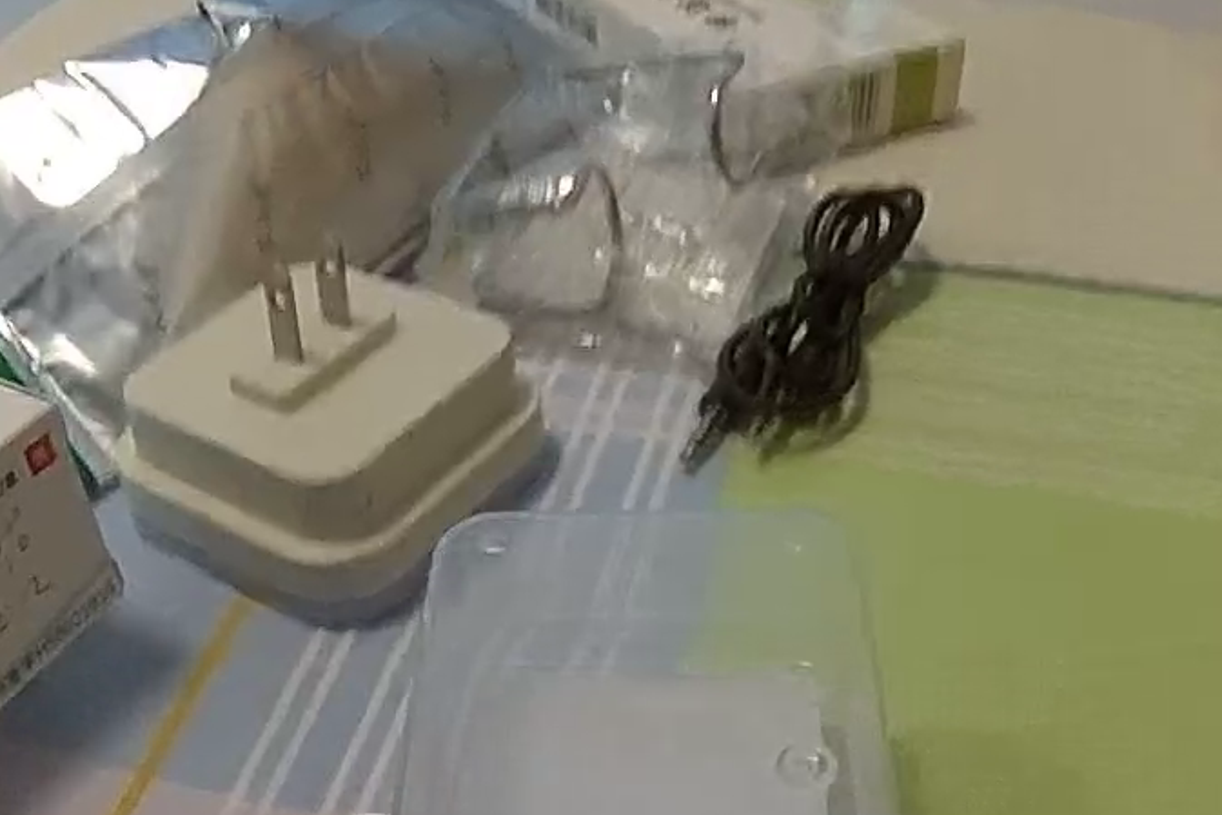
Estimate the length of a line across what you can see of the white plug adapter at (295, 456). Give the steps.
True size ≈ 6.5 cm
Edges: (193, 556), (453, 303)
Size in the image = sqrt((453 - 193)^2 + (556 - 303)^2) = 363 px
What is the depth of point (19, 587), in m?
0.186
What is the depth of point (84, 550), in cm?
19.6
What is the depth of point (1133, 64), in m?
0.392
